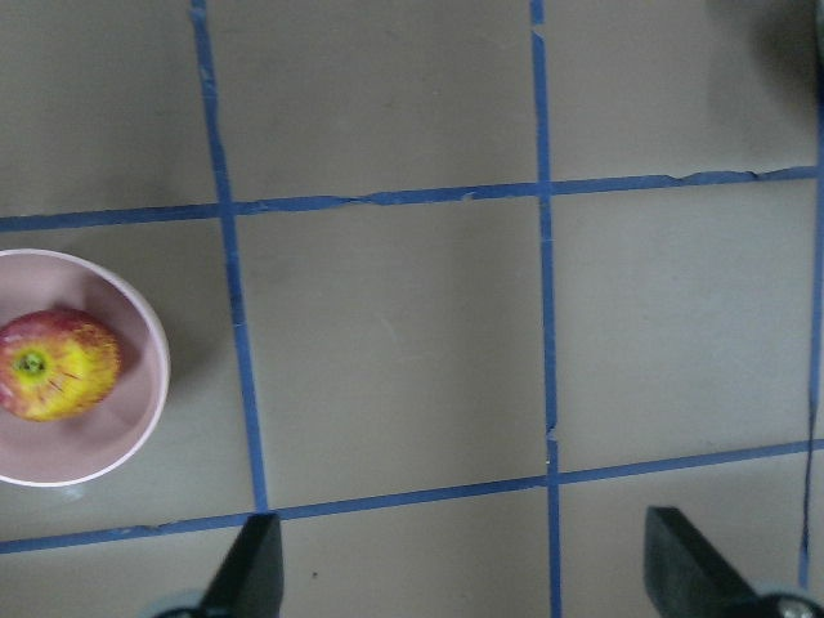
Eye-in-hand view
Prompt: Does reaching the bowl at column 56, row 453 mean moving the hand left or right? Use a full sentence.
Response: Aligning the TCP with the bowl at column 56, row 453 requires a shift to the left.

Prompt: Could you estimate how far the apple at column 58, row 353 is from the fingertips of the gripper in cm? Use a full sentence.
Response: The gap from the gripper tips to the apple at column 58, row 353 is around 31 centimetres.

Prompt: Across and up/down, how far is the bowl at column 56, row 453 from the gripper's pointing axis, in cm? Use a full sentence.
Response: In the gripper frame, pointing the fingers straight at the bowl at column 56, row 453 calls for a shift of 25 centimetres left and 6 centimetres down.

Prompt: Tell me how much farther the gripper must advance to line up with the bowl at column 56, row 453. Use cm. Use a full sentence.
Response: The fingertips would come level with the bowl at column 56, row 453 after a forward move of 23 centimetres.

